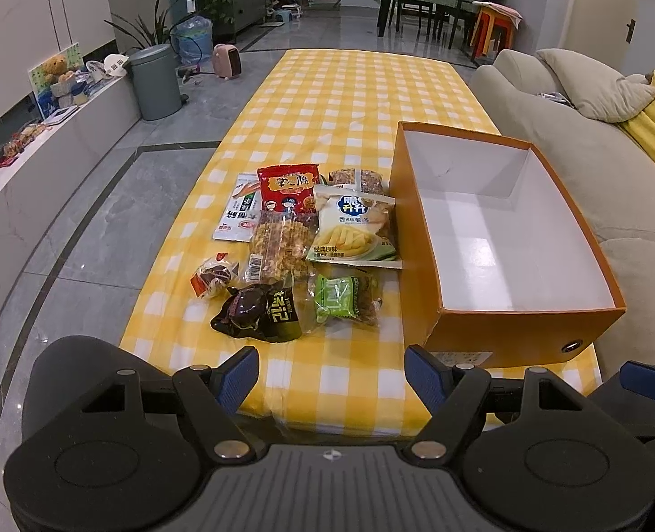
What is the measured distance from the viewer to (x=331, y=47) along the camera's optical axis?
2.422 m

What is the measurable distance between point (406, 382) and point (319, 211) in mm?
214

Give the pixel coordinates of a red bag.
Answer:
[288, 188]

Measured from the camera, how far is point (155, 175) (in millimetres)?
1195

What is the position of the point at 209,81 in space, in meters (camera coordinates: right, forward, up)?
(-0.783, 1.877, 1.223)

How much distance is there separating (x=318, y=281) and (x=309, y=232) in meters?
0.078

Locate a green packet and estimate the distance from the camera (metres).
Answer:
(340, 298), 0.334 metres

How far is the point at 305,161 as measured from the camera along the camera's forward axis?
536 millimetres

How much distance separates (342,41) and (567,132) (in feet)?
8.527

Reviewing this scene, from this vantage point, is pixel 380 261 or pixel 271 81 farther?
pixel 271 81

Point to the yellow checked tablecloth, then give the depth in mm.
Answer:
(357, 106), 682 mm

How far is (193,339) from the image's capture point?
332 millimetres

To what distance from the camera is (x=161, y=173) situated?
120.6 centimetres

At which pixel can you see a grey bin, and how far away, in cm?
[155,82], 138.6 cm

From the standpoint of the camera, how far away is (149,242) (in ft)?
3.167

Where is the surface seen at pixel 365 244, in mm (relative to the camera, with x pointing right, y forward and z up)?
(41, 357, 23)

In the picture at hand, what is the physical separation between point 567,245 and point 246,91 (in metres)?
1.863

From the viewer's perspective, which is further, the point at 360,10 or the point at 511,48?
the point at 360,10

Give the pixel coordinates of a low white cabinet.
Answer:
[38, 169]

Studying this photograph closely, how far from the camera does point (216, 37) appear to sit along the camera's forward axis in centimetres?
243.9

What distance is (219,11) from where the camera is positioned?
2.238 m

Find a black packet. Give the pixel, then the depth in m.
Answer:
[257,313], 0.328 m

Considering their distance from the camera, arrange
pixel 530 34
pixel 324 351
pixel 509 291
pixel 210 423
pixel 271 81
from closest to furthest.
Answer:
pixel 210 423, pixel 324 351, pixel 509 291, pixel 271 81, pixel 530 34
